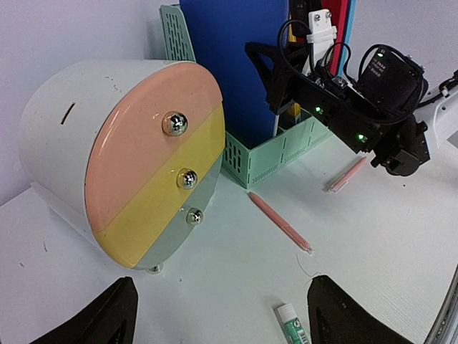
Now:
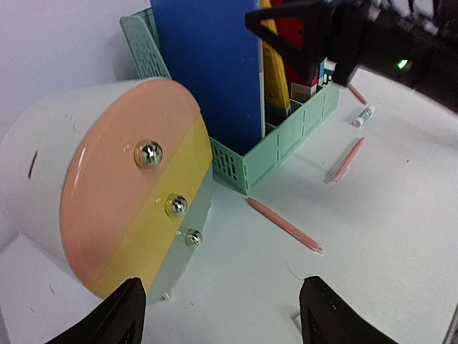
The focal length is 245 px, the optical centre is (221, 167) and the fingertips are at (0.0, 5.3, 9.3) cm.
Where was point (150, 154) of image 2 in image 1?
[177, 123]
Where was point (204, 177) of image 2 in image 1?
[215, 160]
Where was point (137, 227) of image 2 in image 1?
[150, 189]
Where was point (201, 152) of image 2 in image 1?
[216, 137]
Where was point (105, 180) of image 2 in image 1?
[134, 138]
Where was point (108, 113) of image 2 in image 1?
[148, 80]
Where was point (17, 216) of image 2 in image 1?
[36, 163]
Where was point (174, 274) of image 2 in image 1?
[169, 247]
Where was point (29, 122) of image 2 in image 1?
[68, 79]
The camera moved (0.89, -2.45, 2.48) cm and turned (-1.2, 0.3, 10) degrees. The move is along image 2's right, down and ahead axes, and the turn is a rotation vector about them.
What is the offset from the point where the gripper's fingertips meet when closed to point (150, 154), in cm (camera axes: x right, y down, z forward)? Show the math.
In image 1: (177, 123)
Lens distortion: small
Without the rotation = (177, 123) rotated by (1.2, -0.3, -10) degrees = (168, 126)
Disparity in y = 126 - 154 = -28 px
Pixels from centre = 126 - 167 = -41 px
Depth = (focal length * move down - pixels from centre * move ahead) / disparity = (245 * (-2.45) - (-41) * 2.48) / (-28) = (-600.25 - (-101.68)) / (-28) = -498.57 / (-28) = 17.8 cm
Right of the camera ≈ -5.4 cm
Down from the camera ≈ -1.0 cm
Offset = (right, down, depth) - fingertips = (-5.4, -1.0, 17.8) - (0.0, 5.3, 9.3) = (-5.4, -6.3, 8.5) cm
Would closing now pinch that exact spot? no
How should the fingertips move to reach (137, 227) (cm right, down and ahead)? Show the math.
In image 1: (150, 189)
Lens distortion: too large to triangulate
Estimated depth ≈ 19.9 cm
Right of the camera ≈ -7.3 cm
Down from the camera ≈ 5.2 cm
Offset = (right, down, depth) - fingertips = (-7.3, 5.2, 19.9) - (0.0, 5.3, 9.3) = (-7.3, -0.1, 10.6) cm
Would closing now pinch that exact spot? no
